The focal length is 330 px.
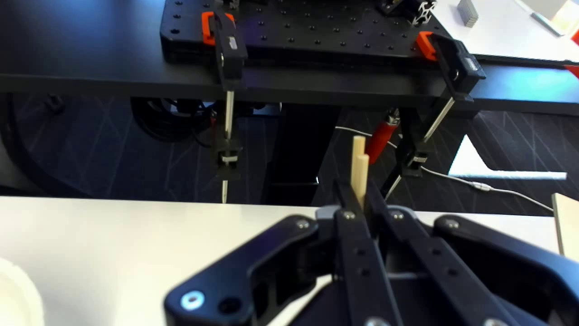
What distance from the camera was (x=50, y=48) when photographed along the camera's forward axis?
26.3 centimetres

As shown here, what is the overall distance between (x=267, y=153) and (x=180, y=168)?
0.36 m

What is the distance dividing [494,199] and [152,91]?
63.48 inches

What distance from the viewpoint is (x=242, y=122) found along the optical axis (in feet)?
4.87

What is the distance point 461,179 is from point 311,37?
4.706 feet

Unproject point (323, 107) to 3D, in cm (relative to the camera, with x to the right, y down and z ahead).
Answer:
(4.0, -7.2, 42.0)

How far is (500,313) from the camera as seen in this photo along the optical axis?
2.82 inches

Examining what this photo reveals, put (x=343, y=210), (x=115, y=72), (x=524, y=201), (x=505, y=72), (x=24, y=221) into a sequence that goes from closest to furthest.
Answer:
(x=343, y=210) < (x=115, y=72) < (x=24, y=221) < (x=505, y=72) < (x=524, y=201)

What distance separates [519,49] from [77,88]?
1.518 feet

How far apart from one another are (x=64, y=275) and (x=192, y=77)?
202 millimetres

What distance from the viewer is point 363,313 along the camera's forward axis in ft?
0.24

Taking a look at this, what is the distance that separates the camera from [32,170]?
0.46 meters

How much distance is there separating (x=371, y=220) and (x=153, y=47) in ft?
0.81

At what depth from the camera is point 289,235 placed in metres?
0.11

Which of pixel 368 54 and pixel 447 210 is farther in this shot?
pixel 447 210

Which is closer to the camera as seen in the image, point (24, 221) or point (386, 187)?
point (24, 221)

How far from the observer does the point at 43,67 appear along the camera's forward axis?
24.8cm

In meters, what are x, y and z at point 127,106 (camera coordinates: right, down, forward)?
(-0.736, -0.258, 1.486)

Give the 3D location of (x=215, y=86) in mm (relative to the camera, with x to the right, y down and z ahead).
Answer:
(-62, -63, 269)

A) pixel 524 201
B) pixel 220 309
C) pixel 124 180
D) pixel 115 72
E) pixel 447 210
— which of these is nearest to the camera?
pixel 220 309

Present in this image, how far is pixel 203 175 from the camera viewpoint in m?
1.31

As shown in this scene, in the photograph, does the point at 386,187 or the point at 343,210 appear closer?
the point at 343,210

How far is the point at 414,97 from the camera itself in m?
0.31
